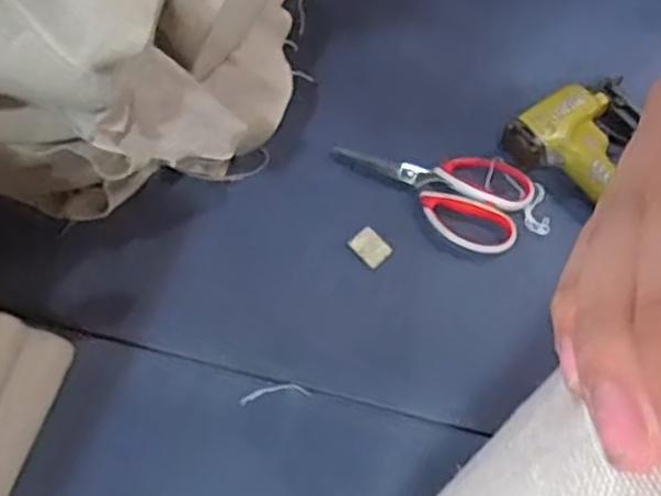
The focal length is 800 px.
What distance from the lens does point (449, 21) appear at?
83.5 cm

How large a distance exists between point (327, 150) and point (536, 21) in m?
0.260

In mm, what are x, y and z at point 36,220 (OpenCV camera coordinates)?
(-268, -26, 743)

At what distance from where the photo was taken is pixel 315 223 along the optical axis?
75.5 centimetres

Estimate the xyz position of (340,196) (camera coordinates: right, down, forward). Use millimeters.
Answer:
(10, -49, 759)

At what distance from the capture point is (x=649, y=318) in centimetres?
13.3

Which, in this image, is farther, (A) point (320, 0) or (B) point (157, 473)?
(A) point (320, 0)

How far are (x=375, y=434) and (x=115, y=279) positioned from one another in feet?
0.907

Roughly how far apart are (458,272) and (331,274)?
117 mm

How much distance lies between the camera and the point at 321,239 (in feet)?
2.460

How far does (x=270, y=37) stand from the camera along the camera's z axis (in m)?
0.723

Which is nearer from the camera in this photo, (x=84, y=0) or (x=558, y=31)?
(x=84, y=0)

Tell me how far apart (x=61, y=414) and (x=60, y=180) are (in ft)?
0.719

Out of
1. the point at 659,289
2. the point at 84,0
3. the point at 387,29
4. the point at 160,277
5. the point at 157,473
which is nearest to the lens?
the point at 659,289

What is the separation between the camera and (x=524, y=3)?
0.823m

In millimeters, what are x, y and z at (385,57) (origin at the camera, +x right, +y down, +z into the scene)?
(57, -199, 831)

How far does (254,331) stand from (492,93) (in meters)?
0.349

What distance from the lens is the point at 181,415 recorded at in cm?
69.8

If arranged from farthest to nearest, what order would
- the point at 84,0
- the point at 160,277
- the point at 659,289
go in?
1. the point at 160,277
2. the point at 84,0
3. the point at 659,289

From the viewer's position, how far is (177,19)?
1.840 ft

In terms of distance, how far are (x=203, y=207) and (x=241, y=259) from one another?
6.4 centimetres

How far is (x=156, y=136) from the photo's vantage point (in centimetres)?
58.1
